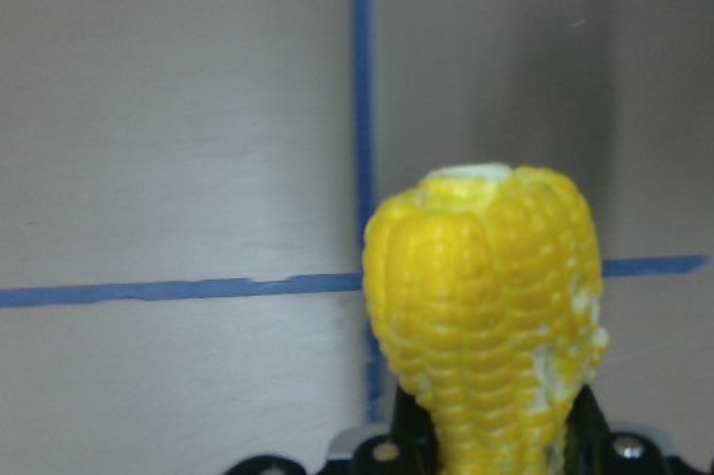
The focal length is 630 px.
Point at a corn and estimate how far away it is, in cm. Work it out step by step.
Position in the image: (483, 285)
Opposite edges: (380, 342), (597, 322)
Apparent size = √((597 − 380)² + (342 − 322)²) = 218 px
Actual size ≈ 4.5 cm
Distance from the camera = focal length × actual size / apparent size = 630 × 4.5 / 218 = 13.0 cm
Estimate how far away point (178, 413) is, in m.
0.351
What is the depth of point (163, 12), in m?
0.315
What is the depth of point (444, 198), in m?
0.130
